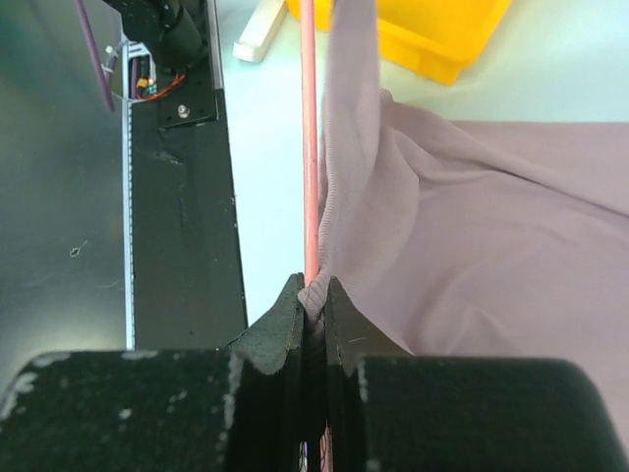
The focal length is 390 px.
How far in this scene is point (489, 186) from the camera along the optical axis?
390 mm

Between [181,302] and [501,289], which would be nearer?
[501,289]

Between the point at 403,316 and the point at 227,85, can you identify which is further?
the point at 227,85

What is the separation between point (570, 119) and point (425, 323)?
0.867ft

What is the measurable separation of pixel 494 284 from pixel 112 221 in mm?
412

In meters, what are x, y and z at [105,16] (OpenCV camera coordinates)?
(-0.291, -0.303, 0.517)

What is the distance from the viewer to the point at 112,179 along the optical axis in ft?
1.47

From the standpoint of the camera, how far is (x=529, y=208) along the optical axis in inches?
14.91

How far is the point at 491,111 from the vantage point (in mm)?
412

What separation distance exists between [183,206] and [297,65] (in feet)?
0.70

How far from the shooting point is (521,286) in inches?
14.20

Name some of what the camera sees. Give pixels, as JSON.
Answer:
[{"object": "hanger", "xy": [310, 147]}]

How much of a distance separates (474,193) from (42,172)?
50.1cm

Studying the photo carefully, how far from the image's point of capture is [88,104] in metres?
0.48

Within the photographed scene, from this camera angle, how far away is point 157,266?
1.355 feet

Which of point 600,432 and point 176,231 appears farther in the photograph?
point 176,231

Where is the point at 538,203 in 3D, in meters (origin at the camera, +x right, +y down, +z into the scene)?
(0.218, -0.035, 0.379)

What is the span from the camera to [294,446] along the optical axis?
0.07 metres
